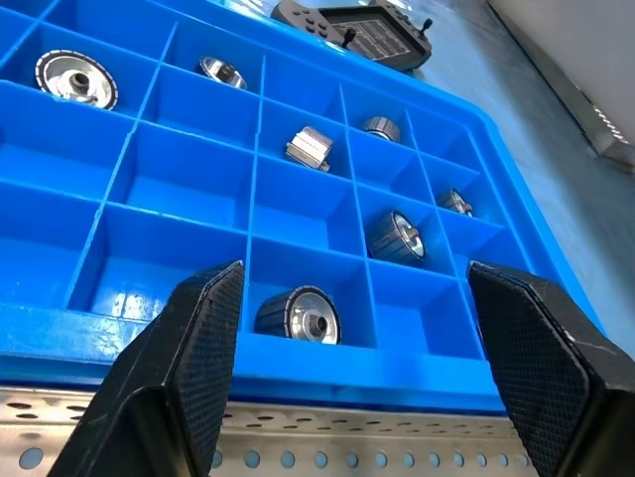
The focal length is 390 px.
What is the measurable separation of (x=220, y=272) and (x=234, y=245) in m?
0.08

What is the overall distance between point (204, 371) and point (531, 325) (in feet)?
0.20

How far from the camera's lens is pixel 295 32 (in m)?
0.24

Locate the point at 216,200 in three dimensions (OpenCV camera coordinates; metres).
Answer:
(-0.050, -0.020, 0.203)

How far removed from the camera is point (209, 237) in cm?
16.1

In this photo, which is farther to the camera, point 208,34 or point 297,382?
point 208,34

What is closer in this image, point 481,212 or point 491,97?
point 481,212

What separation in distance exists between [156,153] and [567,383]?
0.18 meters

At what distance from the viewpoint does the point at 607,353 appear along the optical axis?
0.06 meters

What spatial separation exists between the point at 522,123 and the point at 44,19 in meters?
0.49

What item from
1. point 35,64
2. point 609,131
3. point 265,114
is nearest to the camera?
point 35,64

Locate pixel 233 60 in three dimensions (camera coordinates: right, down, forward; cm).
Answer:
(-4.9, -11.0, 23.9)

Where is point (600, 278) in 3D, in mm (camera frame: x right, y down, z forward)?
(244, 33, 331)

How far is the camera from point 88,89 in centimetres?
17.5

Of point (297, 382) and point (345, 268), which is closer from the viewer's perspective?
point (297, 382)

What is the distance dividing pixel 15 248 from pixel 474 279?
0.16m

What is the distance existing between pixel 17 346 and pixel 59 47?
0.15 meters

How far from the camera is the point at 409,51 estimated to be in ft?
1.34

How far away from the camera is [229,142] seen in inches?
8.81

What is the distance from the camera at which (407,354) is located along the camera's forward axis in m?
0.14

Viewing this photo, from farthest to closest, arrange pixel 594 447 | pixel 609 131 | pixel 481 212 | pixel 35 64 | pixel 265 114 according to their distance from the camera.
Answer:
pixel 609 131 → pixel 481 212 → pixel 265 114 → pixel 35 64 → pixel 594 447

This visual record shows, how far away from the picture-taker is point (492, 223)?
0.842 ft

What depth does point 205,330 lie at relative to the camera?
73 mm
